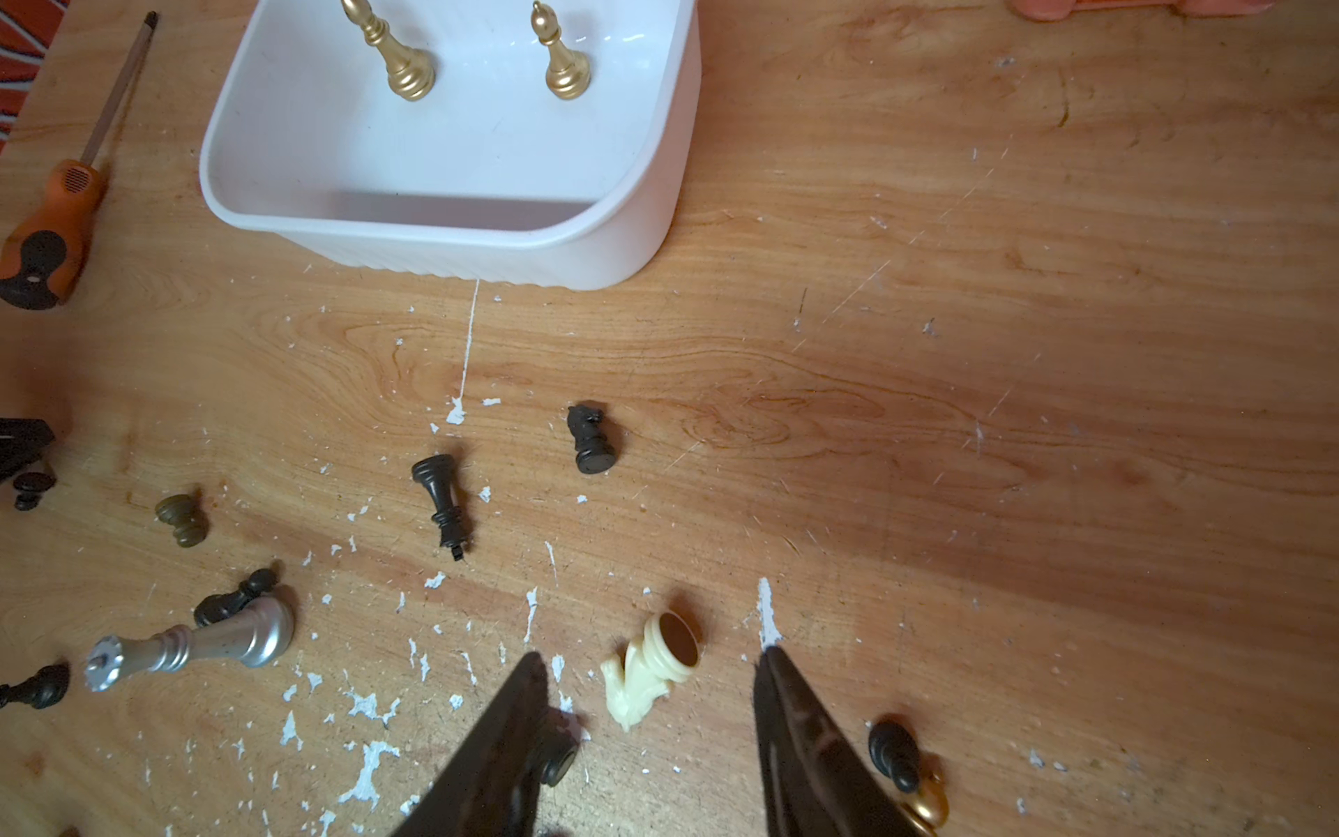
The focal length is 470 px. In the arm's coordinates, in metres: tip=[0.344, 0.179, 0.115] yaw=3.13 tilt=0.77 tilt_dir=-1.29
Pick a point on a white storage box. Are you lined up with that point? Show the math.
White storage box: at (508, 253)
Spot straight below the gripper: (724, 611)
Error right in the picture ~ -0.073 m
Error up in the picture ~ 0.127 m
Picture right, in the arm's axes = (cos(yaw), sin(yaw)) = (cos(3.13), sin(3.13)) = (-1.000, 0.012)
Picture up, in the arm's axes = (-sin(yaw), cos(yaw)) = (-0.012, -1.000)
Move = error right * picture right + error up * picture up = -0.073 * (-1.000, 0.012) + 0.127 * (-0.012, -1.000) = (0.071, -0.128) m
New position = tip + move = (0.344, 0.179) + (0.071, -0.128) = (0.415, 0.051) m
Length of the move = sqrt(0.071**2 + (-0.128)**2) = 0.146 m
Lined up (within 0.02 m)? 0.146 >= 0.02, so no
